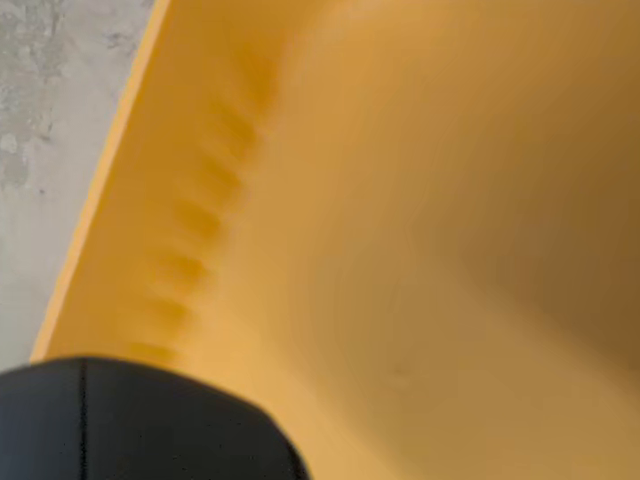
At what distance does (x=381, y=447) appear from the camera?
192mm

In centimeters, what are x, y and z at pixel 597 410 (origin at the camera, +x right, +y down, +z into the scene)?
(6.6, 4.2, 18.1)

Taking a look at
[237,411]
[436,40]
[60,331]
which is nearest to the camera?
[237,411]

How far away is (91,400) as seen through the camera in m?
0.07

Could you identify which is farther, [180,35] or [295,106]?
[295,106]

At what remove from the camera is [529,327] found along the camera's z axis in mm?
190

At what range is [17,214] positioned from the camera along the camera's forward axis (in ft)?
0.87

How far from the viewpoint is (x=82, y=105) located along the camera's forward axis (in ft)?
0.87

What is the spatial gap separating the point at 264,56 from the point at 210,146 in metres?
0.03

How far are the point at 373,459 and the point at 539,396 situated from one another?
0.149 ft

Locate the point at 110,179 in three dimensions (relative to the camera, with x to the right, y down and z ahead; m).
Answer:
(-0.058, -0.017, 0.164)

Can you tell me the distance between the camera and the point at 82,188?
0.25 m

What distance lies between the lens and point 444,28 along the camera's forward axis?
0.22 metres

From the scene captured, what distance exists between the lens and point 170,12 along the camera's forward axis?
169mm

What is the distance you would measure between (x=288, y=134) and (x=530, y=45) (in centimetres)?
6.9

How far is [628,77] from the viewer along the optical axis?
19.8cm

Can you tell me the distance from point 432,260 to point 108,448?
147mm

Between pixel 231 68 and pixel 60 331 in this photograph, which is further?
pixel 231 68

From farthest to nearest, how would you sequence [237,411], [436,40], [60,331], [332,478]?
[436,40]
[332,478]
[60,331]
[237,411]

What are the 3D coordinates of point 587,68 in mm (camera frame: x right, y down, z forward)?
(65, -41, 201)

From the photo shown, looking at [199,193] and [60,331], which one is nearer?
[60,331]

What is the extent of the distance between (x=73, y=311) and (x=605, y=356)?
5.49 inches

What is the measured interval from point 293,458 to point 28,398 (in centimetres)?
3.4
